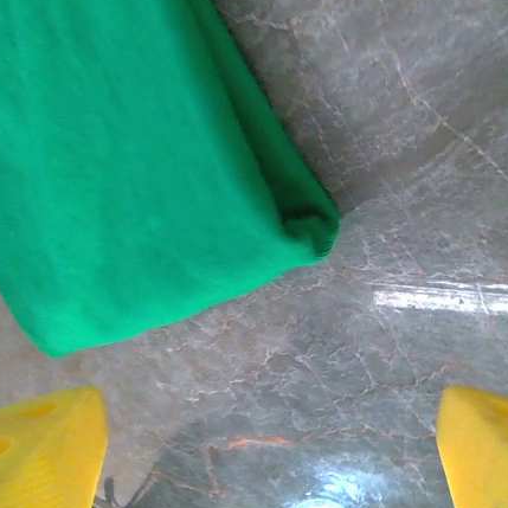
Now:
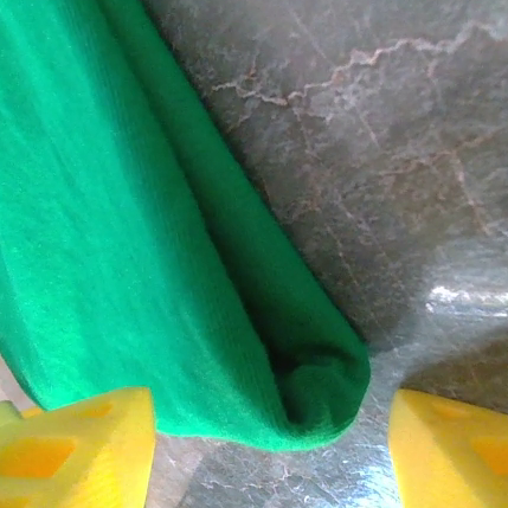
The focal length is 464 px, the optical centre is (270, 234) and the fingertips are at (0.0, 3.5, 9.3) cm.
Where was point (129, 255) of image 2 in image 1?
[165, 144]
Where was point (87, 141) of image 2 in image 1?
[141, 53]
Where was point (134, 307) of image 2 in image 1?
[161, 193]
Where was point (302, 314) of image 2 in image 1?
[293, 181]
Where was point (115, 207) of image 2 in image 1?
[159, 104]
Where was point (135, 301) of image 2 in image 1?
[164, 187]
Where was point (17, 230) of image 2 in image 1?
[59, 143]
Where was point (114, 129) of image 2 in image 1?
[174, 37]
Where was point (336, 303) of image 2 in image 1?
[317, 178]
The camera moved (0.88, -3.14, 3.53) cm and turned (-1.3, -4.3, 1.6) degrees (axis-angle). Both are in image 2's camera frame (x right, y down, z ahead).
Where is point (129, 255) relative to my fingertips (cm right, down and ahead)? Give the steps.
In image 1: (165, 144)
Lens distortion: small
Corrected for the turn = (165, 144) rotated by (1.3, 4.3, -1.6) degrees = (198, 137)
Disparity in y = 137 - 255 = -118 px
Pixels from centre = 137 - 234 = -97 px
Depth = (focal length · move down - pixels from centre · move ahead) / disparity = (464 · (-3.14) - (-97) · 3.53) / (-118) = (-1456.96 - (-342.41)) / (-118) = -1114.55 / (-118) = 9.4 cm
Right of the camera = (x - centre x) · depth / focal length = (129 - 270) · 9.4 / 464 = -2.9 cm
Down from the camera = (y - centre y) · depth / focal length = (255 - 234) · 9.4 / 464 = 0.4 cm
Offset = (right, down, depth) - fingertips = (-2.9, 0.4, 9.4) - (0.0, 3.5, 9.3) = (-2.9, -3.1, 0.1) cm
Would closing now pinch that exact spot? no
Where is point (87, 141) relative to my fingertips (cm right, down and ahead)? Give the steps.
In image 1: (141, 53)
Lens distortion: small
Corrected for the turn = (141, 53) rotated by (1.3, 4.3, -1.6) degrees = (172, 47)
Disparity in y = 47 - 141 = -94 px
Pixels from centre = 47 - 234 = -187 px
Depth = (focal length · move down - pixels from centre · move ahead) / disparity = (464 · (-3.14) - (-187) · 3.53) / (-94) = (-1456.96 - (-660.11)) / (-94) = -796.85 / (-94) = 8.5 cm
Right of the camera = (x - centre x) · depth / focal length = (87 - 270) · 8.5 / 464 = -3.4 cm
Down from the camera = (y - centre y) · depth / focal length = (141 - 234) · 8.5 / 464 = -1.7 cm
Offset = (right, down, depth) - fingertips = (-3.4, -1.7, 8.5) - (0.0, 3.5, 9.3) = (-3.4, -5.2, -0.8) cm
Would closing now pinch that exact spot? no
